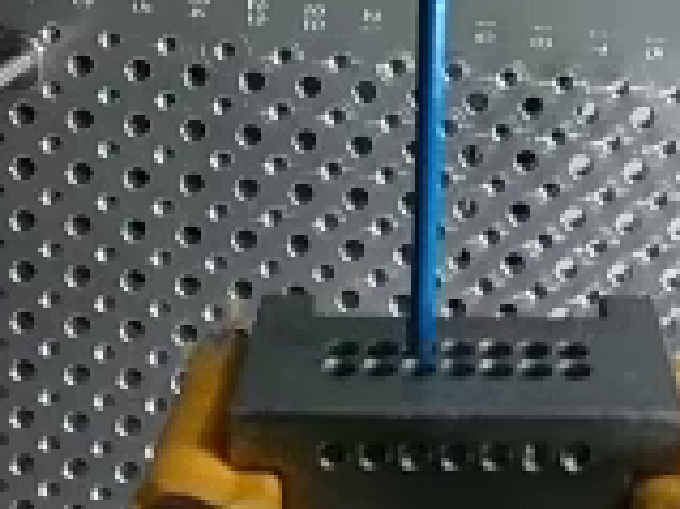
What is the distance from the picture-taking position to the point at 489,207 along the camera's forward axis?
46.7cm

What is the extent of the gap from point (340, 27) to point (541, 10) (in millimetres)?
70

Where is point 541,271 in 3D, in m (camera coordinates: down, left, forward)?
(0.006, -0.075, 0.474)

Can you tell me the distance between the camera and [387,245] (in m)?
0.475

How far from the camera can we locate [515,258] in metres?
0.478

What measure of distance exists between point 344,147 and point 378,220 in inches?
1.23

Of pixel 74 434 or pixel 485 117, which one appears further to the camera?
pixel 74 434

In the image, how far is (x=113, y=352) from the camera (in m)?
0.500

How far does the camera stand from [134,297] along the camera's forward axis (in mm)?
488

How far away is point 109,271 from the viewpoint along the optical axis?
0.485m

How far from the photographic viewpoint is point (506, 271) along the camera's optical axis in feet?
1.562

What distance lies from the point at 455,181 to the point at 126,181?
0.119 metres

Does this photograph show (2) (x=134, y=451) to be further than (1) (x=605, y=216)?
Yes

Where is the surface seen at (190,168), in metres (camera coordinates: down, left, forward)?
(-0.031, 0.054, 0.469)

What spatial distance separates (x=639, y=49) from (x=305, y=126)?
12.1cm

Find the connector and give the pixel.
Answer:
(451,378)

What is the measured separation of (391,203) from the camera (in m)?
0.469
